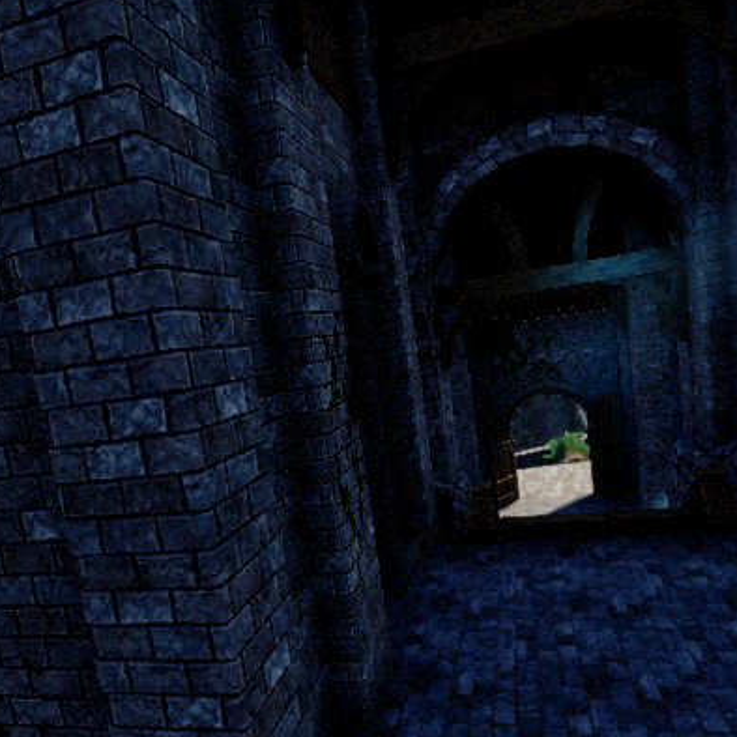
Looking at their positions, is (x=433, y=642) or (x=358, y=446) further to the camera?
(x=433, y=642)

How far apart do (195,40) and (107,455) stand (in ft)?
7.24

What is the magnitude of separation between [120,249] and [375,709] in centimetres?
417

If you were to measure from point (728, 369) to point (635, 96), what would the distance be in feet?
15.5

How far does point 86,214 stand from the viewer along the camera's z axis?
2699mm

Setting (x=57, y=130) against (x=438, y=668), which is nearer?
(x=57, y=130)

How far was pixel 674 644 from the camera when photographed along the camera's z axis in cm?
537

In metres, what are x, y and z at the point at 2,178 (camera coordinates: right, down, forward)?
(-1.69, -0.86, 2.78)

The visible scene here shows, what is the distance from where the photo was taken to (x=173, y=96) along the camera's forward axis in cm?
296

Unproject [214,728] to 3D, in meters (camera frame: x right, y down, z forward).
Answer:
(-0.77, 1.78, 2.77)

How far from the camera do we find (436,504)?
937cm

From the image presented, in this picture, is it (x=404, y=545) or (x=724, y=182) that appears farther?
(x=724, y=182)

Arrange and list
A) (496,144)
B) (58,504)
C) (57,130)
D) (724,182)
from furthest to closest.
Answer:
1. (496,144)
2. (724,182)
3. (58,504)
4. (57,130)

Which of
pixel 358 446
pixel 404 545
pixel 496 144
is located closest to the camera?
pixel 358 446

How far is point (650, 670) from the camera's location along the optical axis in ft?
16.4

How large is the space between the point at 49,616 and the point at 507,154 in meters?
9.91

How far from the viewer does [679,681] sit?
4.81 meters

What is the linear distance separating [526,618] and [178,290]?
5.22m

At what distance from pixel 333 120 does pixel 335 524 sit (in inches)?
188

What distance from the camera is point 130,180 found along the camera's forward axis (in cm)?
264

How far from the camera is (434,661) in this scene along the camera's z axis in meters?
5.55

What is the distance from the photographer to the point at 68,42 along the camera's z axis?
8.70ft

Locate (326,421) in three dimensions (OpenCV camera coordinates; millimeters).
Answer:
(-335, 431, 4564)
